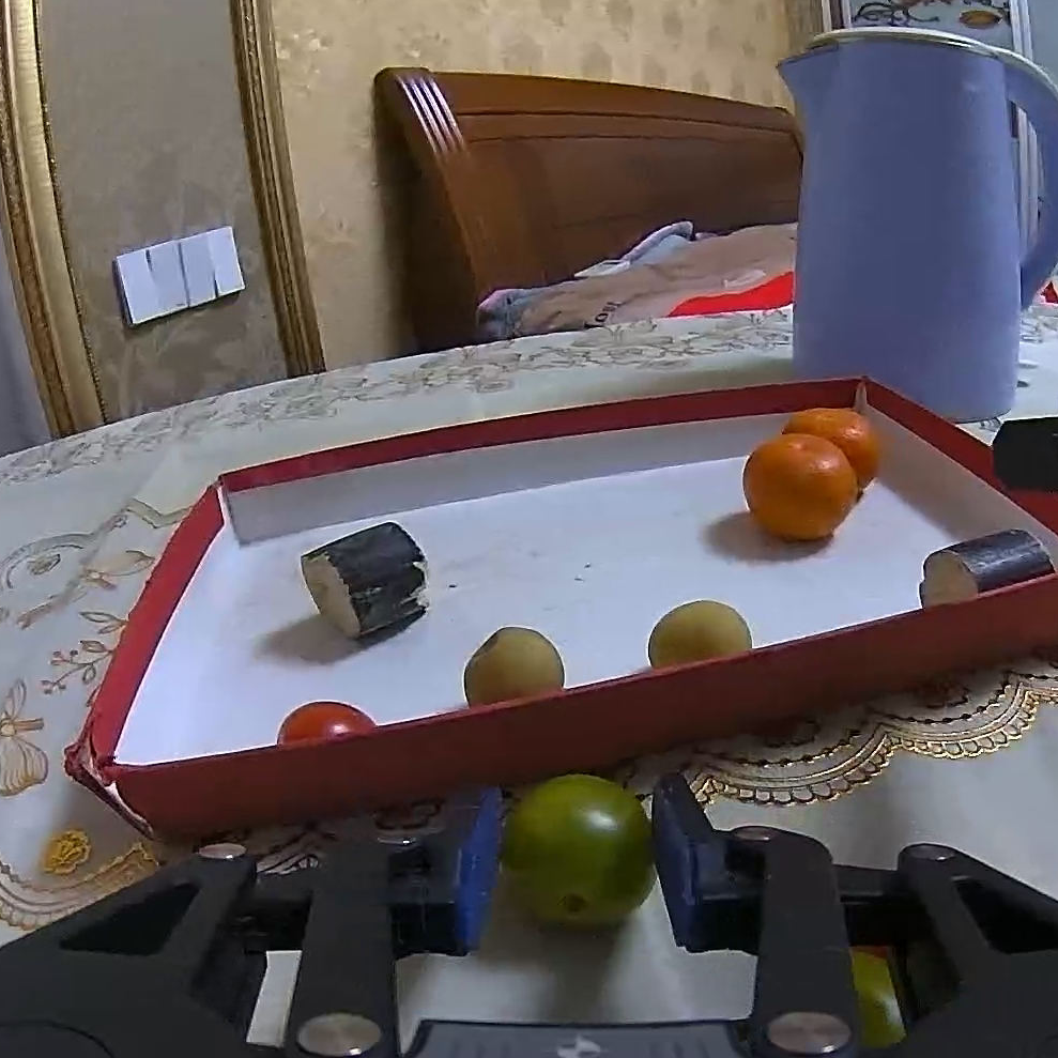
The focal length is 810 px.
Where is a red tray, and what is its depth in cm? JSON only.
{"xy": [573, 525], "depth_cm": 33.3}
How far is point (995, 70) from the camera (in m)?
0.35
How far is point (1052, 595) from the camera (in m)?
0.22
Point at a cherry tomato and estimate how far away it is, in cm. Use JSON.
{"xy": [318, 718], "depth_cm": 20.0}
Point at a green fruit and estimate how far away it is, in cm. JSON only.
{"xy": [580, 839], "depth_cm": 15.5}
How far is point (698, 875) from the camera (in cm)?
10.3
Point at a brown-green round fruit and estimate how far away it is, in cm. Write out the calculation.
Position in the image: (699, 631)
Endpoints: (649, 639), (745, 623)
Span in the image = sqrt((745 - 649)^2 + (639 - 623)^2) = 97 px
Physical span ≈ 2.8 cm
Distance from the camera = focal length * physical span / span in the image = 810 * 2.8 / 97 = 23.4 cm
